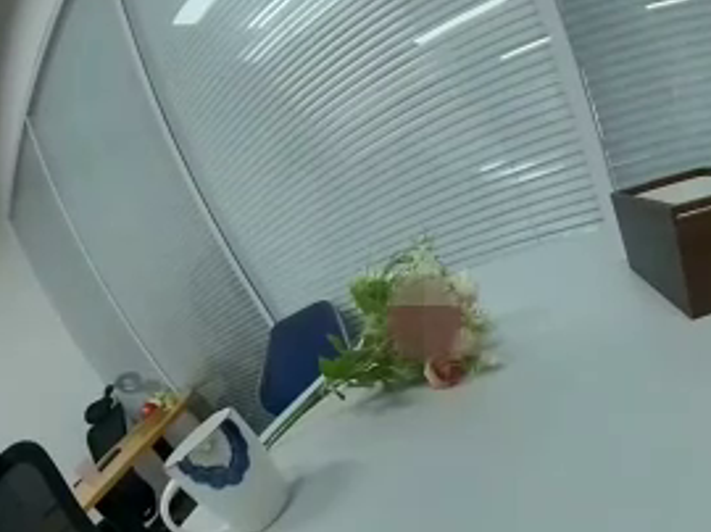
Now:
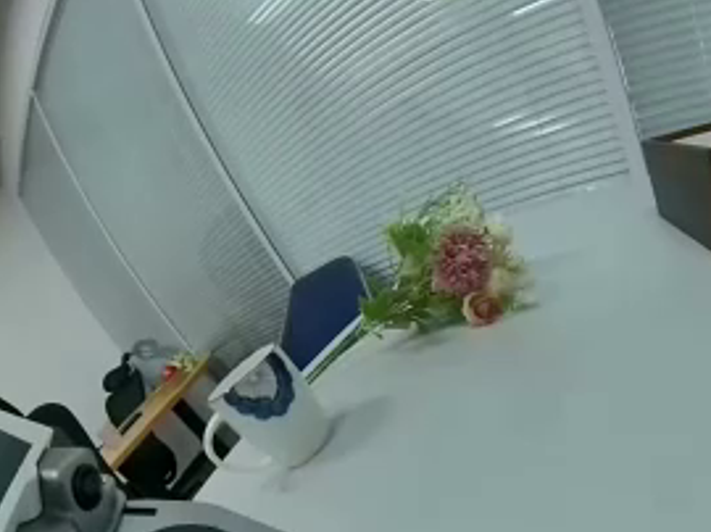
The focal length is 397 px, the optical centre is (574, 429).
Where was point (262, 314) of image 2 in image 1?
[242, 355]
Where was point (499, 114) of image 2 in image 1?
[478, 161]
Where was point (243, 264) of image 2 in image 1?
[225, 304]
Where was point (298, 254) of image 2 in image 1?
[279, 296]
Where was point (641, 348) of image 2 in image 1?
[600, 420]
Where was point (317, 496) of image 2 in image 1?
out of view
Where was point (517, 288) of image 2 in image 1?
[481, 348]
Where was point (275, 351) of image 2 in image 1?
[231, 416]
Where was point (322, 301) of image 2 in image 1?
[300, 346]
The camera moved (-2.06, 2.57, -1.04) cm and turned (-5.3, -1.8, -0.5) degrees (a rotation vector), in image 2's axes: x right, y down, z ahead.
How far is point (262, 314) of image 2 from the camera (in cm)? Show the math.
Same point in image 1: (242, 355)
Lens distortion: too large to triangulate
Depth by eye ≈ 122.3 cm
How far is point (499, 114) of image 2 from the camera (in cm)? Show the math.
Same point in image 1: (478, 161)
Lens distortion: too large to triangulate
Depth by eye ≈ 65.8 cm
